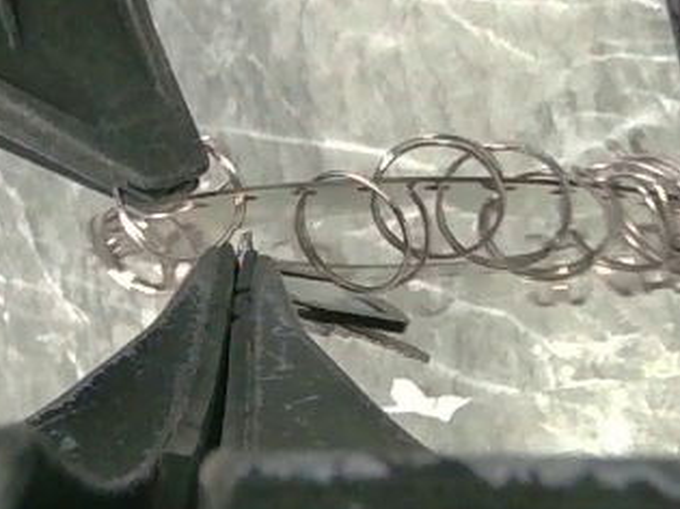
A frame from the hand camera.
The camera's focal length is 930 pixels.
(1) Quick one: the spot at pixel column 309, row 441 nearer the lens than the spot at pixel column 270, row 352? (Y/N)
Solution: Y
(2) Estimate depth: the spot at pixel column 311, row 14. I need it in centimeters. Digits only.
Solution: 44.2
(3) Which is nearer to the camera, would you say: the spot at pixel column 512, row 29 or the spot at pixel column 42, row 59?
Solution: spot at pixel column 42, row 59
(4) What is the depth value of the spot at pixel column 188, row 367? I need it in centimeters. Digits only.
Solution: 9.4
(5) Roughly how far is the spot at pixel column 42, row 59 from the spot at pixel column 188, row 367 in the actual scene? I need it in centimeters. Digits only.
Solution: 7.6
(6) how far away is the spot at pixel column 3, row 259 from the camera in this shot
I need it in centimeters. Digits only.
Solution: 51.5
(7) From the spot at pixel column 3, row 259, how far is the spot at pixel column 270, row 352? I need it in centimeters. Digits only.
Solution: 45.4
